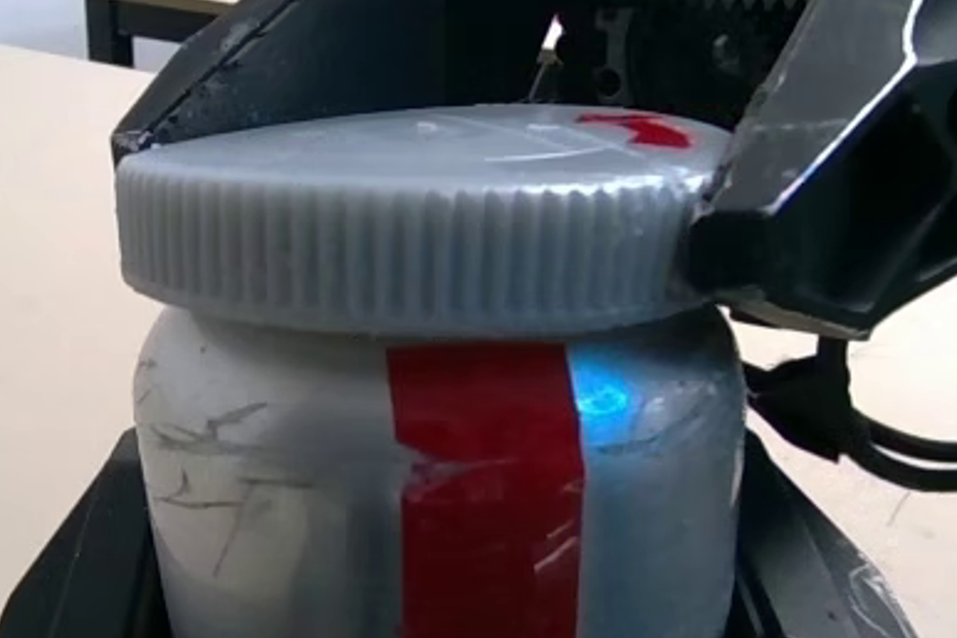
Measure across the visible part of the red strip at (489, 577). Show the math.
Actual size ≈ 1.3 cm
Edges: (403, 582), (576, 574)
Apparent size = √((576 - 403)² + (582 - 574)²) = 173 px
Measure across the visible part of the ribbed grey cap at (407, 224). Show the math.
Actual size ≈ 4.6 cm
Edges: (120, 235), (691, 214)
Apparent size = √((691 - 120)² + (235 - 214)²) = 571 px
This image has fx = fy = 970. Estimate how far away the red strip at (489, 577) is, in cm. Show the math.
Distance = focal length × actual size / apparent size = 970 × 1.3 / 173 = 7.3 cm
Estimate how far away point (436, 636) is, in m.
0.07
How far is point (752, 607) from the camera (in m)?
0.08
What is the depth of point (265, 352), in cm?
7.6
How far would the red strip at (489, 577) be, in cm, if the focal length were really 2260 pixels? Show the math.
Distance = focal length × actual size / apparent size = 2260 × 1.3 / 173 = 17.0 cm
